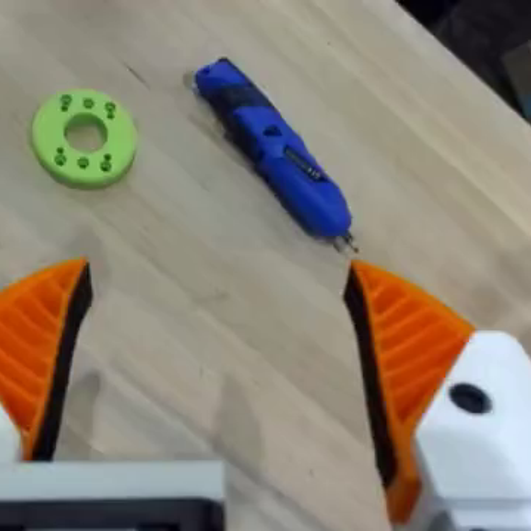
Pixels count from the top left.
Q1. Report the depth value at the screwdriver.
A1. 50 cm

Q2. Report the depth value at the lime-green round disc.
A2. 47 cm

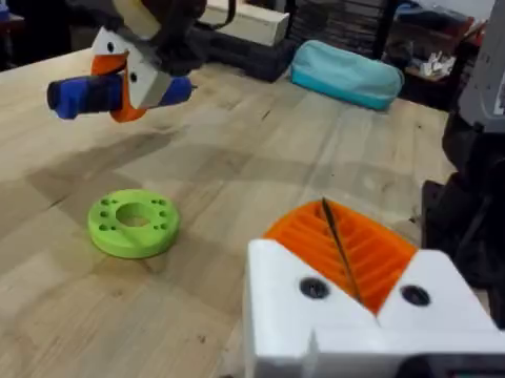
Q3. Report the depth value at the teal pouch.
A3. 81 cm

